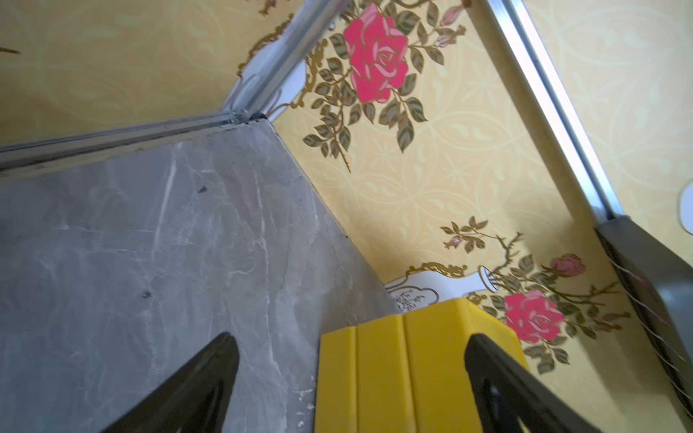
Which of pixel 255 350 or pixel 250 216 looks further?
pixel 250 216

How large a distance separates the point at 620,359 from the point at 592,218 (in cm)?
31.9

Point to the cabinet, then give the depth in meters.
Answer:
(393,367), 0.262 meters

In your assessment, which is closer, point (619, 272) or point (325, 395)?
point (325, 395)

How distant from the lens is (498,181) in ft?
1.348

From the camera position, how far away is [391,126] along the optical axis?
434mm

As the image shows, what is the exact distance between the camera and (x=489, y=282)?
49.2 cm

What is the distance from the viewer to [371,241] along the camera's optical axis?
1.798ft

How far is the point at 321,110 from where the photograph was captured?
0.468 metres

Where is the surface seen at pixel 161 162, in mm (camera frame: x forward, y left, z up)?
(305, 236, 56)

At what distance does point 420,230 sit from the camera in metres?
0.497

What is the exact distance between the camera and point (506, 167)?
1.308 ft

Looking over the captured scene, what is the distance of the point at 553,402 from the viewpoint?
0.061 m

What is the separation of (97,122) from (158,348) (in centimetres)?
26.5

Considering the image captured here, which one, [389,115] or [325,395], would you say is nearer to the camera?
[325,395]

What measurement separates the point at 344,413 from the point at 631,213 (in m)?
0.487

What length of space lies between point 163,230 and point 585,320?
0.705 meters

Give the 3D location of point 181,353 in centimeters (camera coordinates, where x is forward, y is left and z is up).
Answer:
(24.2, 16.7, -13.5)
